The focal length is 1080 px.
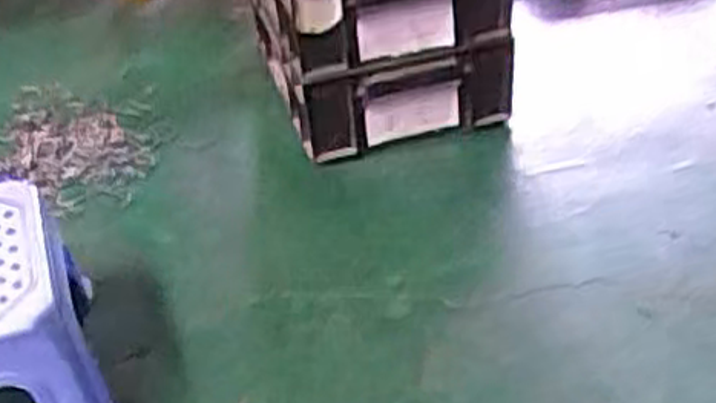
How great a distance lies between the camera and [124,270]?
1.153 m

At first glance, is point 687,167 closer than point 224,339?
No

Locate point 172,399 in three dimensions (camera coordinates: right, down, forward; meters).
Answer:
(-0.171, 0.182, 0.986)

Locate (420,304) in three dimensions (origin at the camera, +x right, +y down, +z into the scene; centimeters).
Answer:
(6.0, 9.8, 102.3)

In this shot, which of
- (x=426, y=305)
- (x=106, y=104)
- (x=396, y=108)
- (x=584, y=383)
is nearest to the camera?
(x=584, y=383)

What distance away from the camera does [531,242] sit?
109.5 centimetres

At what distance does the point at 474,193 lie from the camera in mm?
1176

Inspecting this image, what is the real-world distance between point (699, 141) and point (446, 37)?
0.943 ft

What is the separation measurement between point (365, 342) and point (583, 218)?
26.3cm

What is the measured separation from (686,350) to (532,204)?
256 mm

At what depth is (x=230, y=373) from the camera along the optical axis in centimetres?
96.8

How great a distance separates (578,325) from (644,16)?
21.20 inches

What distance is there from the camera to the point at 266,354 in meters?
0.972

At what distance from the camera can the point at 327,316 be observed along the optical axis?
101.6 centimetres

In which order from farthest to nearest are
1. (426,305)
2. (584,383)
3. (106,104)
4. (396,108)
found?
(106,104)
(396,108)
(426,305)
(584,383)

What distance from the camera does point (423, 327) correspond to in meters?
0.999

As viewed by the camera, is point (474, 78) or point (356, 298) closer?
point (356, 298)

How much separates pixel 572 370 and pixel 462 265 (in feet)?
0.587

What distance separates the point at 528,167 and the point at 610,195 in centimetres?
10.9

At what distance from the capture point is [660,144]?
1.148m

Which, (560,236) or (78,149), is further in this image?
(78,149)

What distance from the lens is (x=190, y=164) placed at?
1253mm

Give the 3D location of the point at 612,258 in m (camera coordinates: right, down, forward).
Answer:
(0.245, 0.055, 1.041)
